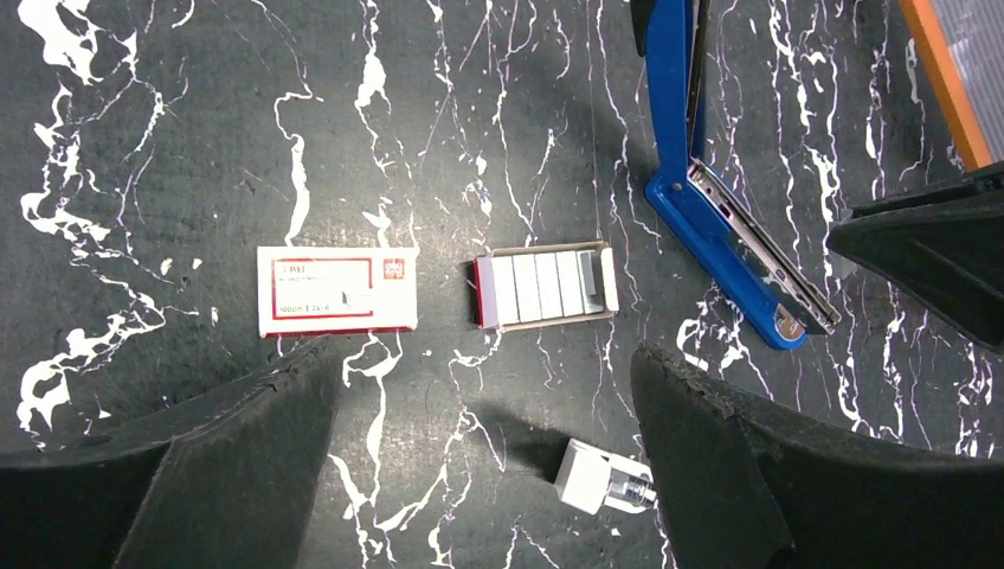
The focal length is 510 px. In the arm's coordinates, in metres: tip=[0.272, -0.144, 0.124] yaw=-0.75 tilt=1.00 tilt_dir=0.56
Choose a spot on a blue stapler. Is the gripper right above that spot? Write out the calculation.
Blue stapler: at (783, 302)
Going straight down, the gripper lands at: (405, 340)
Gap right in the picture ≈ 0.230 m
Gap up in the picture ≈ 0.022 m
Picture right, in the arm's axes = (cos(yaw), sin(yaw)) = (cos(-0.75), sin(-0.75)) = (0.732, -0.682)
Picture up, in the arm's axes = (-sin(yaw), cos(yaw)) = (0.682, 0.732)
Move = gap right × picture right + gap up × picture up = 0.230 × (0.732, -0.682) + 0.022 × (0.682, 0.732) = (0.183, -0.141) m
Goal = tip + move = (0.272, -0.144) + (0.183, -0.141) = (0.455, -0.285) m
Length of the move = √(0.183² + (-0.141)²) = 0.231 m
Lined up (within 0.02 m)? 0.231 ≥ 0.02, so no
